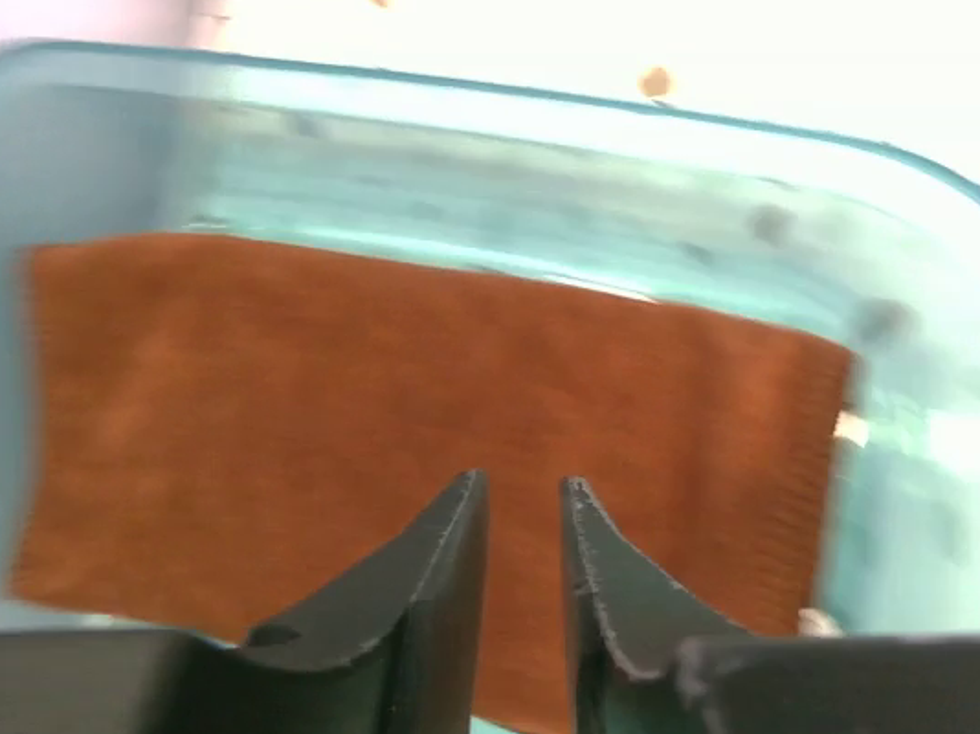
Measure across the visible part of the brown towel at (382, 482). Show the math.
Real size ≈ 28.8 cm
Edge pixels: (42, 424), (815, 557)
Size in pixels = √((815 - 42)² + (557 - 424)²) = 784 px
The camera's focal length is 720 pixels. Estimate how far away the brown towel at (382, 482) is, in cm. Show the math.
Distance from the camera = focal length · real size / size in pixels = 720 · 28.8 / 784 = 26.4 cm
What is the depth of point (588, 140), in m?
0.257
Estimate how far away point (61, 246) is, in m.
0.263
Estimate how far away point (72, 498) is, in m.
0.277
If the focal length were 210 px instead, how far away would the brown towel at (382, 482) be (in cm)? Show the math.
Distance from the camera = focal length · real size / size in pixels = 210 · 28.8 / 784 = 7.7 cm
